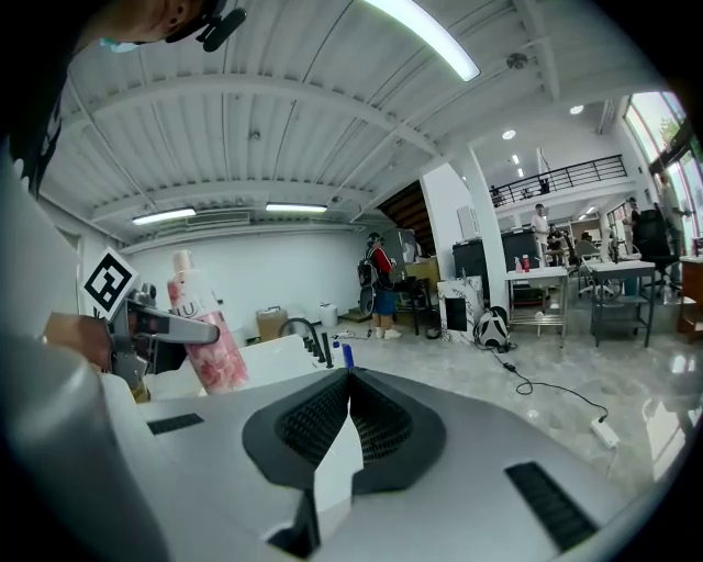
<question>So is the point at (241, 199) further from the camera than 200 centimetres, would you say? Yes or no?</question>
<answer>Yes.</answer>
